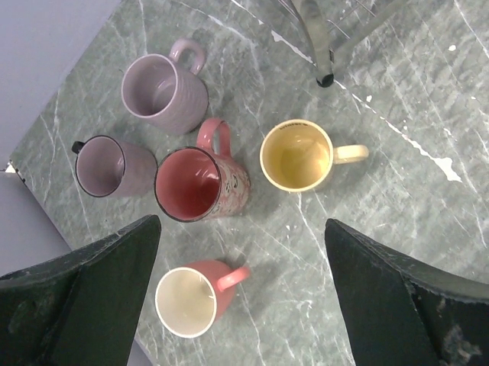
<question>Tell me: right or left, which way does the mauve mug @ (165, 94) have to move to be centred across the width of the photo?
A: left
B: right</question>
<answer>B</answer>
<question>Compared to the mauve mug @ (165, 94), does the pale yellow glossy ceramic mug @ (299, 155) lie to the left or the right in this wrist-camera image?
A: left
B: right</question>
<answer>B</answer>
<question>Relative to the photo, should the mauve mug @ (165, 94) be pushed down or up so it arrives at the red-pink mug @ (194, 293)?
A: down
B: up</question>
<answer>A</answer>
